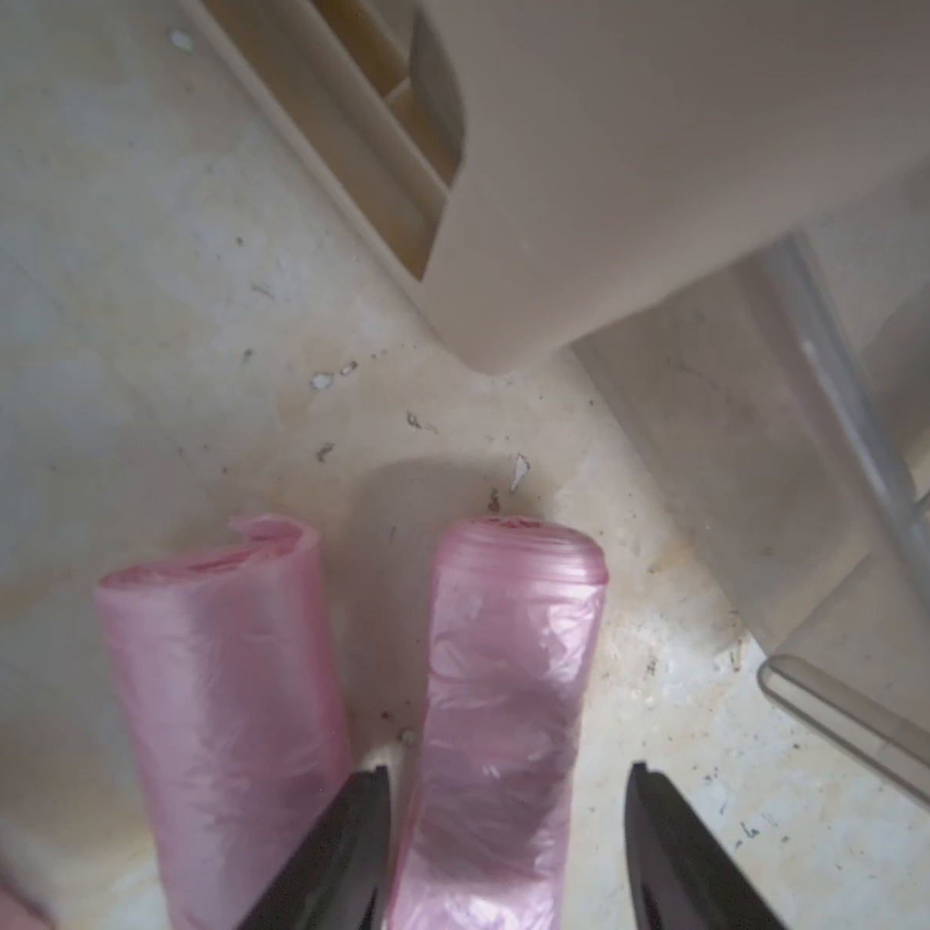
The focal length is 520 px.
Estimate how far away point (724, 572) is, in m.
0.133
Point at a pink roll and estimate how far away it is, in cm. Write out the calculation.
Location: (518, 573)
Opposite edges: (425, 720), (577, 739)
Size in pixels = sqrt((577 - 425)^2 + (739 - 720)^2) = 153 px
Physical size ≈ 2.9 cm
Depth = focal length * physical size / size in pixels = 520 * 2.9 / 153 = 9.9 cm
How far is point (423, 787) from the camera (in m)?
0.101
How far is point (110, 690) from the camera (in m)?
0.105
